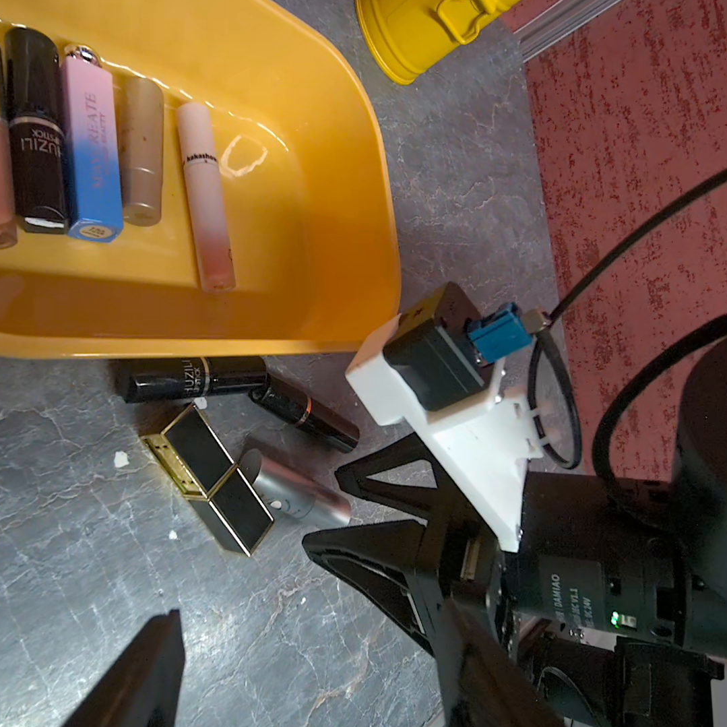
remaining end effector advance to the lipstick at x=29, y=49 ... 0.16 m
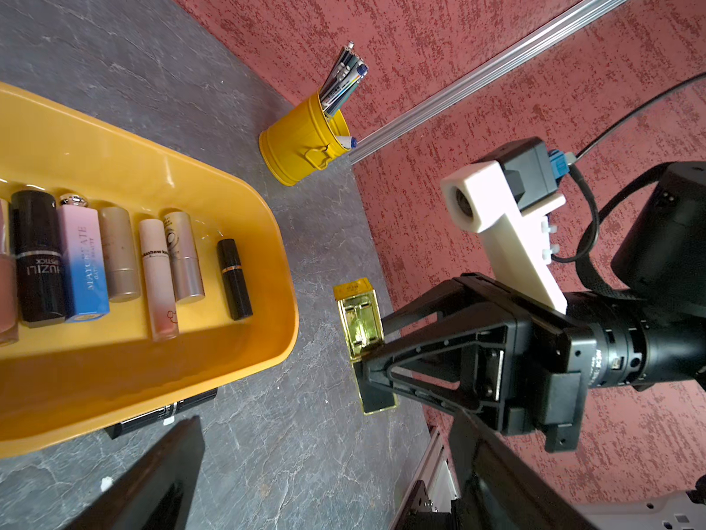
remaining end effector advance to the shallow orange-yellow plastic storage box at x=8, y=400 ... 0.05 m
